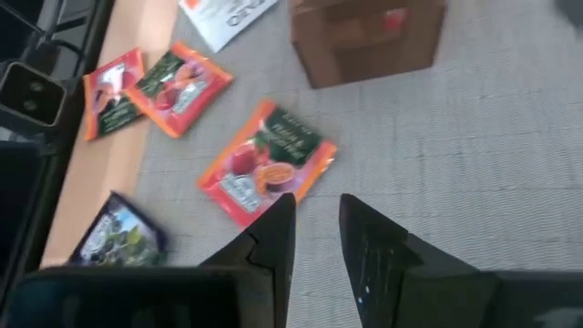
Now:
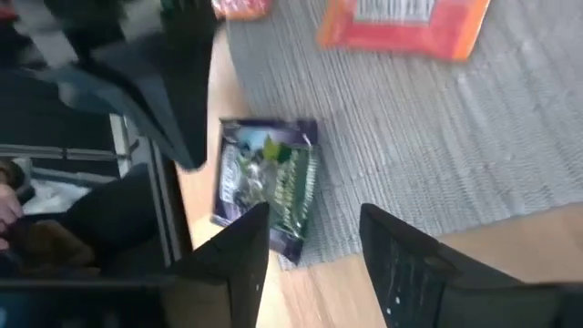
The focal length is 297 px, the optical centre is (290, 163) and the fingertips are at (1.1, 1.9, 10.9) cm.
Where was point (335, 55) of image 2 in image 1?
[203, 197]
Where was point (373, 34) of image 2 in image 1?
[226, 201]
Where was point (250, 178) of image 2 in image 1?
[109, 251]
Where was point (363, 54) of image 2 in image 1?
[218, 208]
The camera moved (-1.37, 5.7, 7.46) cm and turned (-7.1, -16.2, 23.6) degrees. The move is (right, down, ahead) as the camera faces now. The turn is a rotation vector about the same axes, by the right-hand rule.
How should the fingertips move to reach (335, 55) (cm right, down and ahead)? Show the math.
Same point in image 1: (203, 197)
Lens distortion: small
Corrected for the turn = (203, 197) rotated by (7.1, 16.2, -23.6) degrees = (300, 174)
Parallax in y = 174 - 55 = 119 px
Pixels from centre = 174 - 163 = 11 px
Depth = (focal length * move down - pixels from centre * move ahead) / parallax = (297 * 5.7 - 11 * 7.46) / 119 = (1692.9 - 82.06) / 119 = 1610.84 / 119 = 13.5 cm
Right of the camera = (x - centre x) * depth / focal length = (335 - 290) * 13.5 / 297 = 2.0 cm
Down from the camera = (y - centre y) * depth / focal length = (55 - 163) * 13.5 / 297 = -4.9 cm
Offset = (right, down, depth) - fingertips = (2.0, -4.9, 13.5) - (1.1, 1.9, 10.9) = (0.9, -6.8, 2.6) cm
Is that point where the fingertips would close? no
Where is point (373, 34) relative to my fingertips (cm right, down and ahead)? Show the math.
Same point in image 1: (226, 201)
Lens distortion: small
Corrected for the turn = (226, 201) rotated by (7.1, 16.2, -23.6) degrees = (322, 169)
Parallax in y = 169 - 34 = 135 px
Pixels from centre = 169 - 163 = 6 px
Depth = (focal length * move down - pixels from centre * move ahead) / parallax = (297 * 5.7 - 6 * 7.46) / 135 = (1692.9 - 44.76) / 135 = 1648.14 / 135 = 12.2 cm
Right of the camera = (x - centre x) * depth / focal length = (373 - 290) * 12.2 / 297 = 3.4 cm
Down from the camera = (y - centre y) * depth / focal length = (34 - 163) * 12.2 / 297 = -5.3 cm
Offset = (right, down, depth) - fingertips = (3.4, -5.3, 12.2) - (1.1, 1.9, 10.9) = (2.3, -7.2, 1.3) cm
Is that point where the fingertips would close? no
